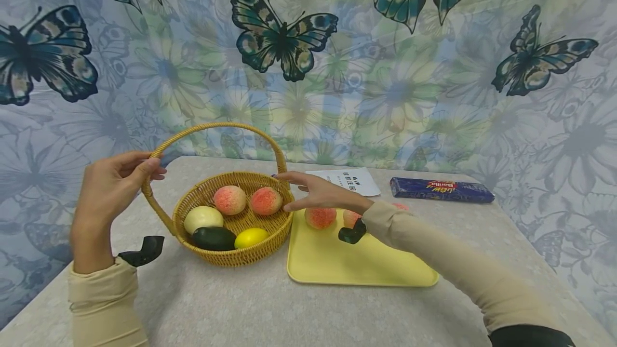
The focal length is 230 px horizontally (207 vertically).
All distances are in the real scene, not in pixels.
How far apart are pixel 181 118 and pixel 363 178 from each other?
591 millimetres

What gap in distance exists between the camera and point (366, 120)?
2.122 feet

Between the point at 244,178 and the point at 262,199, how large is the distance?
0.319 ft

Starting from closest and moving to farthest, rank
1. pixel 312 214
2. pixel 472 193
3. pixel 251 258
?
pixel 251 258 → pixel 312 214 → pixel 472 193

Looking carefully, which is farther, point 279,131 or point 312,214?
point 279,131

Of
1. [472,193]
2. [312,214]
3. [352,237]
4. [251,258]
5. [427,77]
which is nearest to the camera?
[352,237]

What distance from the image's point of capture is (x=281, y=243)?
50.7 cm

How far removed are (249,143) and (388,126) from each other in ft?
1.394

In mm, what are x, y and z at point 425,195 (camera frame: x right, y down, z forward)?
(306, 72, 647)

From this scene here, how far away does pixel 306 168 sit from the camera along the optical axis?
73.6 centimetres

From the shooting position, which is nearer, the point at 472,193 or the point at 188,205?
the point at 188,205

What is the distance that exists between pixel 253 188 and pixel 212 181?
9.9 centimetres

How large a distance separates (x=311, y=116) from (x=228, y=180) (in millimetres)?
303

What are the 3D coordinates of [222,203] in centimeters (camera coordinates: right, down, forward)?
(-20.6, 7.8, 51.7)

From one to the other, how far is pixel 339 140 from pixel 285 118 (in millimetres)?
177

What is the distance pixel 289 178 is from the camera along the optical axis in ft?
1.431

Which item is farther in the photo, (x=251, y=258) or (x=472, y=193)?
(x=472, y=193)

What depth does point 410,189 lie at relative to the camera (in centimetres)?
64.4

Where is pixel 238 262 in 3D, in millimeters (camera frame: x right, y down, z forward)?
(-148, 196, 447)

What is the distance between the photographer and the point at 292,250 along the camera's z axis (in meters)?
0.501

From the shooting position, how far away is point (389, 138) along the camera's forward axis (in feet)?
2.261

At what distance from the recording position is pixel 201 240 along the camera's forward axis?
42.5 centimetres

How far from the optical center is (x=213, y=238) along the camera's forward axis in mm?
428
